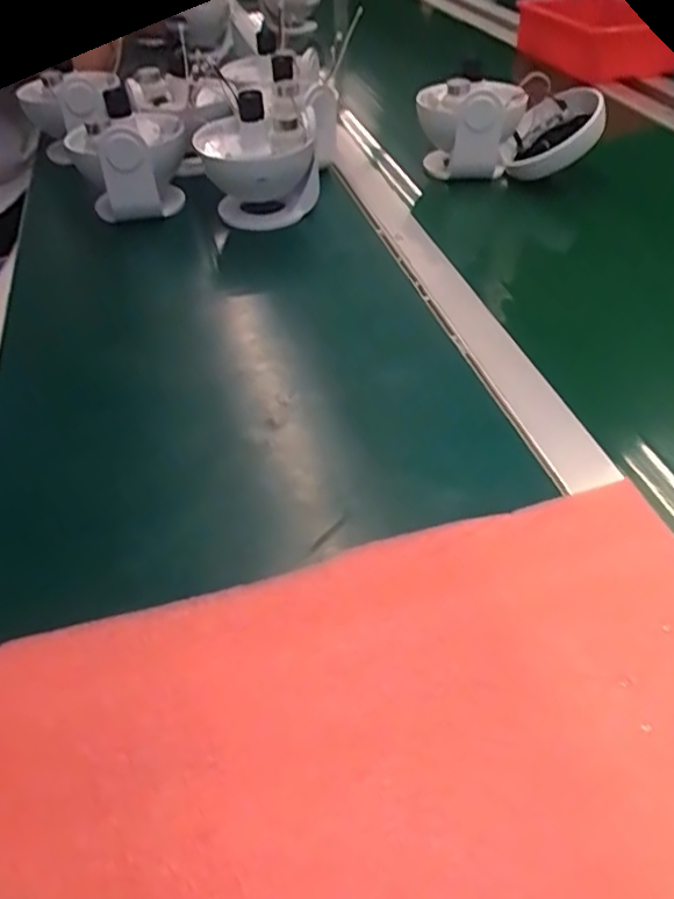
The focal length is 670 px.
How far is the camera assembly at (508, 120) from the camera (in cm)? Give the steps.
Edges: (421, 127), (607, 116)
Actual size ≈ 20.2 cm
Size in the image = √((607 − 421)² + (127 − 116)²) = 186 px
Distance = focal length × actual size ÷ size in the image = 670 × 20.2 ÷ 186 = 72.8 cm
